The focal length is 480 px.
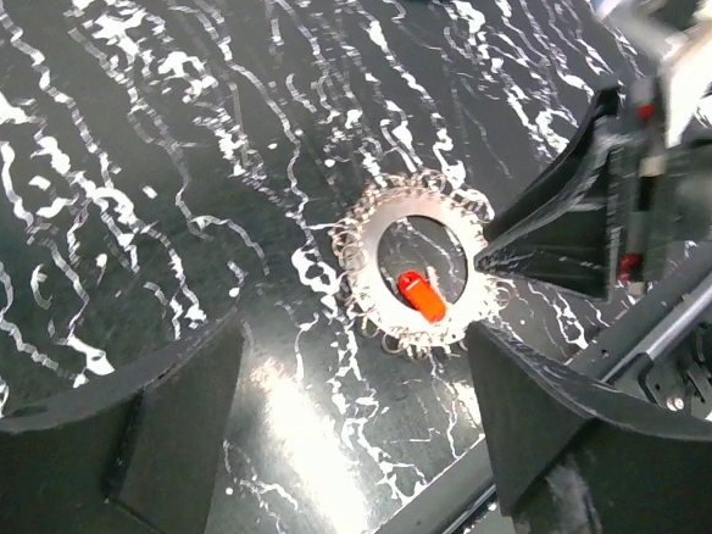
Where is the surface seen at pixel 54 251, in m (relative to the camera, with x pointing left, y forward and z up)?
(0.199, 0.314, 0.010)

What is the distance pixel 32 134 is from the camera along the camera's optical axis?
33.0 cm

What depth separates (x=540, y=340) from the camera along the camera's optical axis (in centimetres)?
41.8

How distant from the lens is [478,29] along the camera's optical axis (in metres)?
0.50

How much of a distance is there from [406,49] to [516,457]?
44.4cm

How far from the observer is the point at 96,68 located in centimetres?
35.9

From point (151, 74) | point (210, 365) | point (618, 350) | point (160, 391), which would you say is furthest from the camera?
point (618, 350)

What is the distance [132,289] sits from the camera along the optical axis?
323 mm

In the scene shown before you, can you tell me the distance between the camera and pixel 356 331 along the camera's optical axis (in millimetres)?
365

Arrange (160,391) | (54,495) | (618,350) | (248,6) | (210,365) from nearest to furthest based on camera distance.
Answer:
1. (54,495)
2. (160,391)
3. (210,365)
4. (248,6)
5. (618,350)

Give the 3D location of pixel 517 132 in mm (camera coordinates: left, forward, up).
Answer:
(-165, 480, 137)

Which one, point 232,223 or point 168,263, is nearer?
point 168,263

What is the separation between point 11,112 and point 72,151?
4.7cm

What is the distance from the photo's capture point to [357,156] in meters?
0.41

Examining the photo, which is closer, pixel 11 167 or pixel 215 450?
pixel 215 450

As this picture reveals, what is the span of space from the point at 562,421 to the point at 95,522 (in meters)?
0.07

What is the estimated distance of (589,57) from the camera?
55.3 cm

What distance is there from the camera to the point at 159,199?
34.6 cm

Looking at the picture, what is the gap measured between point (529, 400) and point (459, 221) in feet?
1.13

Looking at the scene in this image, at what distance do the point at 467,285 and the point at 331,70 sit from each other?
0.748 feet

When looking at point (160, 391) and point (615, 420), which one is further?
point (160, 391)

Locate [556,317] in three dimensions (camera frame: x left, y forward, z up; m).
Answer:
(-0.183, 0.430, -0.046)

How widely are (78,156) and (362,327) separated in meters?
0.24
